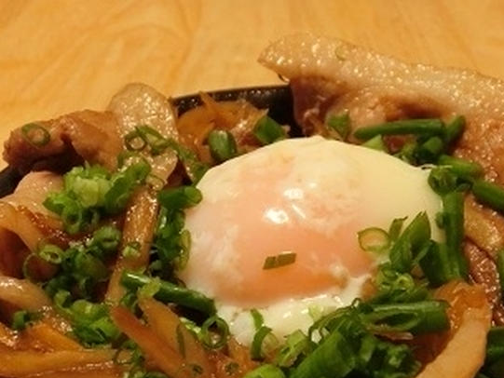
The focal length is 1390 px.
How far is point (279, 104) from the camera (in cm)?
38.6
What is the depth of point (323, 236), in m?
0.316
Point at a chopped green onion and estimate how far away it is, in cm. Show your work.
Position in the image: (170, 292)
Edges: (121, 276), (214, 307)
Span in the image = √((214 − 121)² + (307 − 276)²) = 98 px
Real span ≈ 2.2 cm
Distance = focal length × real span / span in the image = 1390 × 2.2 / 98 = 31.2 cm
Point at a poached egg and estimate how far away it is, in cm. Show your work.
Position in the image: (296, 225)
Edges: (186, 285), (419, 168)
Span in the image = √((419 − 186)² + (285 − 168)²) = 261 px
Real span ≈ 6.0 cm
Distance = focal length × real span / span in the image = 1390 × 6.0 / 261 = 32.0 cm
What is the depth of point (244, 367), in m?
0.294
